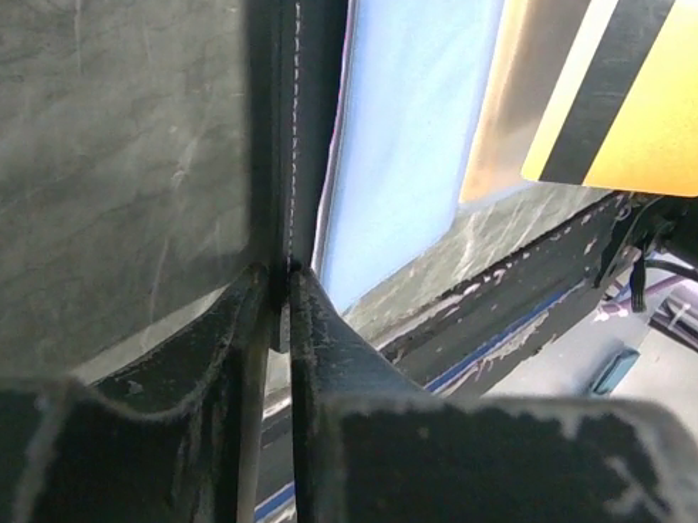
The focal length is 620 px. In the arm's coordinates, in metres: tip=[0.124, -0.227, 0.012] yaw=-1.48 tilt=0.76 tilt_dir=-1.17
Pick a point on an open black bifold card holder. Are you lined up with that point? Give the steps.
Open black bifold card holder: pixel (415, 114)
Where the gripper would land if it went straight down: (257, 253)
Error right in the image ~ 0.043 m
Error up in the image ~ 0.028 m
Image right, in the arm's axes = (cos(yaw), sin(yaw)) = (cos(-1.48), sin(-1.48)) = (0.091, -0.996)
Image up, in the arm's axes = (-sin(yaw), cos(yaw)) = (0.996, 0.091)
Move = error right * image right + error up * image up = 0.043 * (0.091, -0.996) + 0.028 * (0.996, 0.091) = (0.032, -0.040) m
Target = tip + move = (0.124, -0.227) + (0.032, -0.040) = (0.156, -0.267) m
Distance to move = sqrt(0.032**2 + (-0.040)**2) = 0.051 m
Lined up (within 0.02 m)? 0.051 >= 0.02, so no
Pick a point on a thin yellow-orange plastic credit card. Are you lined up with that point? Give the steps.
Thin yellow-orange plastic credit card: pixel (684, 27)
Where the gripper would land if it went straight down: (257, 253)
Error right in the image ~ 0.091 m
Error up in the image ~ 0.050 m
Image right, in the arm's axes = (cos(yaw), sin(yaw)) = (cos(-1.48), sin(-1.48)) = (0.091, -0.996)
Image up, in the arm's axes = (-sin(yaw), cos(yaw)) = (0.996, 0.091)
Move = error right * image right + error up * image up = 0.091 * (0.091, -0.996) + 0.050 * (0.996, 0.091) = (0.058, -0.086) m
Target = tip + move = (0.124, -0.227) + (0.058, -0.086) = (0.182, -0.313) m
Distance to move = sqrt(0.058**2 + (-0.086)**2) = 0.104 m
Lined up (within 0.02 m)? 0.104 >= 0.02, so no
